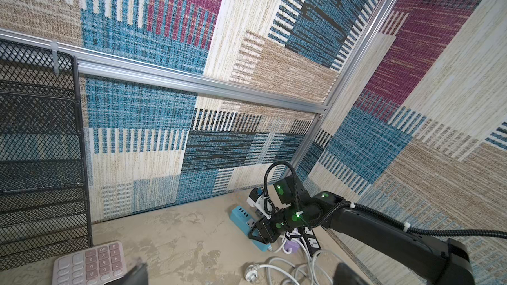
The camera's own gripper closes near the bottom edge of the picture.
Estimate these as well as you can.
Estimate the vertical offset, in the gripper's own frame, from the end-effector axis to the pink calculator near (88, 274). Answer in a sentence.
The TCP, moving up or down in the tool frame to center on the pink calculator near (88, 274), needs to go 27.0 centimeters down.
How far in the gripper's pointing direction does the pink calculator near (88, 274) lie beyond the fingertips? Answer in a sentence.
The remaining forward travel before the fingers are even with the pink calculator near (88, 274) is 18.3 centimeters.
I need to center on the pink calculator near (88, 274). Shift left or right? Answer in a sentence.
The side of the gripper that the pink calculator near (88, 274) is on is the left.
